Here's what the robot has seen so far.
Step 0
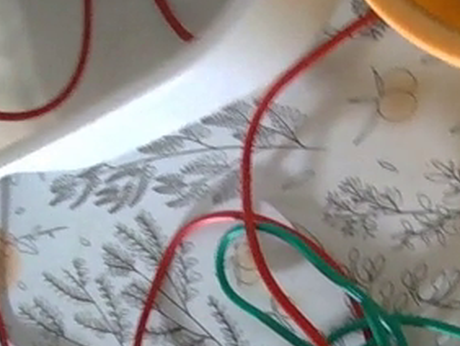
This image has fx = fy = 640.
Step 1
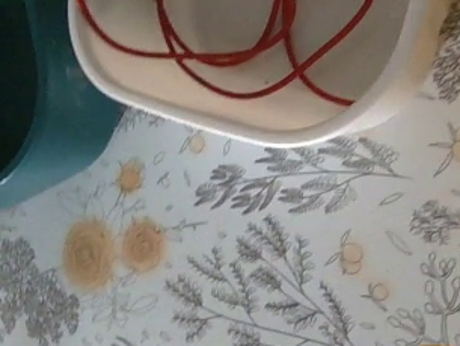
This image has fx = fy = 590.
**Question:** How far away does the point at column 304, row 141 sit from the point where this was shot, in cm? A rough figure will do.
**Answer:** 20

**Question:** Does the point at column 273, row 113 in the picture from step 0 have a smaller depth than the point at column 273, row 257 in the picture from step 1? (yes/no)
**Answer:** yes

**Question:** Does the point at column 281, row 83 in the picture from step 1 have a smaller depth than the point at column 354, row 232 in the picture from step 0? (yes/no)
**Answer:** no

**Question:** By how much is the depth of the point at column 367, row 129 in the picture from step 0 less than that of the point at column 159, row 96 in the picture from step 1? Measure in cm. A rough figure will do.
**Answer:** 7

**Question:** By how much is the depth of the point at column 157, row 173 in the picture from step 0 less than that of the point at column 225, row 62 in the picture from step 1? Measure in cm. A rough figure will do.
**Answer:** 6

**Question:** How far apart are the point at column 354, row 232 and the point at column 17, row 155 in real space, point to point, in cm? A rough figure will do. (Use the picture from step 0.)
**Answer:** 10

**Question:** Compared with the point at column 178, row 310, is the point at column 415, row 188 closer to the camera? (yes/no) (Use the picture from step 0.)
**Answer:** yes

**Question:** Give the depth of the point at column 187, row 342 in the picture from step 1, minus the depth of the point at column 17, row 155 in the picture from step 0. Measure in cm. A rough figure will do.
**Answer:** 14

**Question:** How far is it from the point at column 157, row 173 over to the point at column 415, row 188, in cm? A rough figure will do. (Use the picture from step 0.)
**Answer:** 9

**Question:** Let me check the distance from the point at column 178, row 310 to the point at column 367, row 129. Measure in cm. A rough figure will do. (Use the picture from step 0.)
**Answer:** 9

